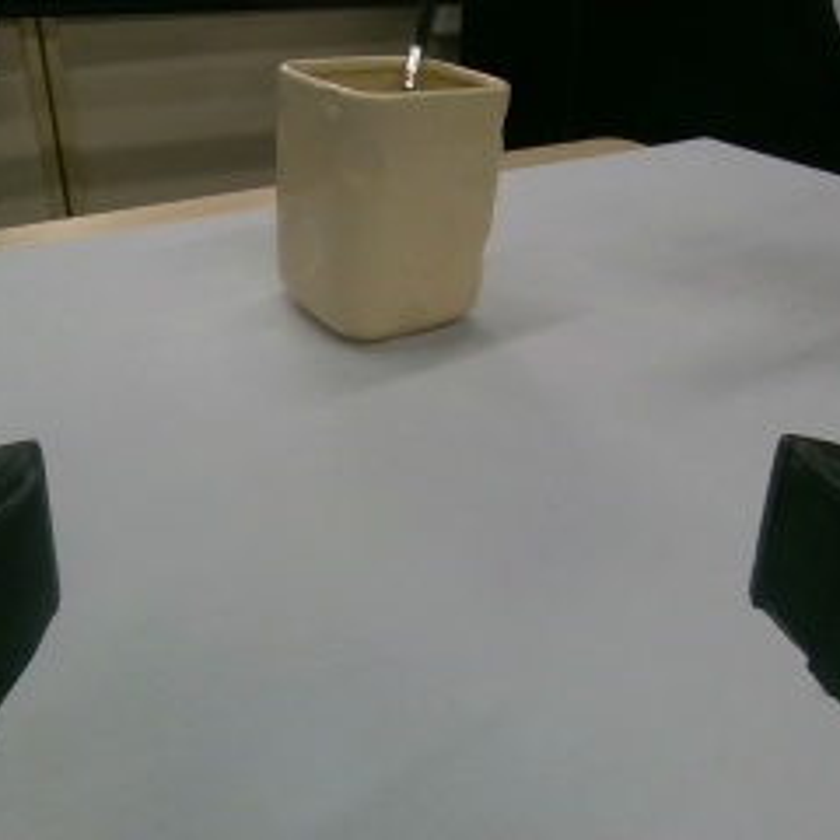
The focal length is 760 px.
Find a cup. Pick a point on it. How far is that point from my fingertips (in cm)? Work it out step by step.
Where the fingertips would meet: pixel (399, 463), depth ≈ 11.2 cm
Cup: pixel (386, 148), depth ≈ 29.2 cm
Ahead = object depth - fingertip depth = 29.2 - 11.2 = 18.0 cm
Right of the fingertips ≈ 1.3 cm
Down from the fingertips ≈ -11.1 cm
Distance = √(ahead² + right² + down²) = √(18.0² + 1.3² + (-11.1)²) = 21.2 cm
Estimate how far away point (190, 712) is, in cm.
18.7
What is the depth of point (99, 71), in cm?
142.1
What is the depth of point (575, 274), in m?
0.424
